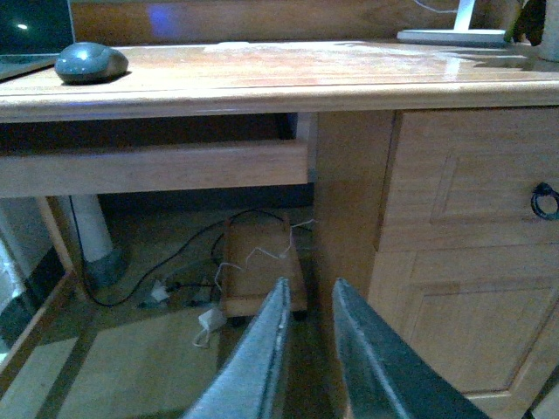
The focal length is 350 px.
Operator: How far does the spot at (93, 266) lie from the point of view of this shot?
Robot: 114.0 cm
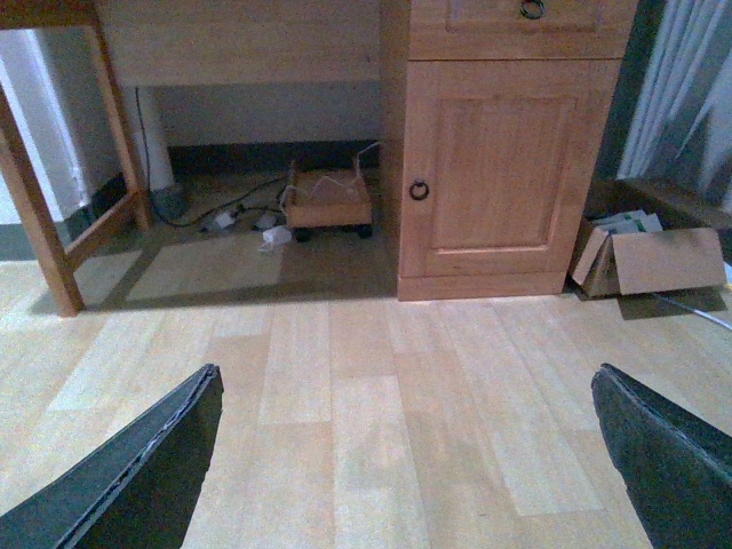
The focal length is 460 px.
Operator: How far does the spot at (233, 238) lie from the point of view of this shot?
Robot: 138.7 cm
